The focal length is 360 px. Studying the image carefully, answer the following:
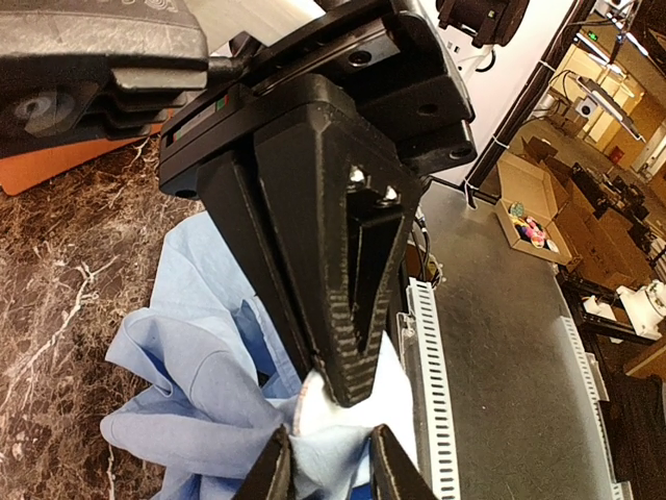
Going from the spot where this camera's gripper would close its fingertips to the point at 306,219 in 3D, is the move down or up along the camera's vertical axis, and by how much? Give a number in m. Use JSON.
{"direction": "up", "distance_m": 0.062}

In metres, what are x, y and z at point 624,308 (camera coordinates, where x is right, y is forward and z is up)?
(0.786, 0.694, -0.150)

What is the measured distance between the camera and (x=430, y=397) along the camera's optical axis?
0.397m

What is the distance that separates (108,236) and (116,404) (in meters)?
0.218

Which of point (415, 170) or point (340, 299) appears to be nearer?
point (340, 299)

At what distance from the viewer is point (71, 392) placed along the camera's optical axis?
0.874 ft

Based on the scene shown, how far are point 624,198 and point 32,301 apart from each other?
4258 mm

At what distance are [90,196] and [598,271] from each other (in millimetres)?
2139

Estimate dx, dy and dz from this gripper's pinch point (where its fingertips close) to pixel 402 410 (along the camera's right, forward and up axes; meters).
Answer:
(0.026, 0.025, -0.003)

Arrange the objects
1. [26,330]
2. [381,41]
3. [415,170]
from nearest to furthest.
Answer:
[381,41], [415,170], [26,330]

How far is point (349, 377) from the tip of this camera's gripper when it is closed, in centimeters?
2.0

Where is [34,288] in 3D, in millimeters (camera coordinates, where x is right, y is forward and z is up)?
(-332, 315, -42)

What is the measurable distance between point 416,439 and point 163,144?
0.379 meters

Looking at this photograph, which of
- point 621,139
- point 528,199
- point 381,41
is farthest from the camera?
point 621,139

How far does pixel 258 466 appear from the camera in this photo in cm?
7.0

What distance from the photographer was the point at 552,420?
423 millimetres

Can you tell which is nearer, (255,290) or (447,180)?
(255,290)

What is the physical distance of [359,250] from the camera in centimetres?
11.9

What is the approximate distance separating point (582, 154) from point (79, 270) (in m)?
5.130

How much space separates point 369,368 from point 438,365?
0.373 m

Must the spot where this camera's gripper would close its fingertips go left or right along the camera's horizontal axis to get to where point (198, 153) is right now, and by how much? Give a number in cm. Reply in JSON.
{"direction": "left", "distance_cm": 4.0}

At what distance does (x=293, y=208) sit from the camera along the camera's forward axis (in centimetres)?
8.5

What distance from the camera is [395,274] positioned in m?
0.117

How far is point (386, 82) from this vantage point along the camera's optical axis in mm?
89

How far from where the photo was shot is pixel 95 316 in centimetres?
32.8

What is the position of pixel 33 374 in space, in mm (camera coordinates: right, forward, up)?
(-289, 258, -122)

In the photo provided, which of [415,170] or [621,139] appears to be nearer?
[415,170]
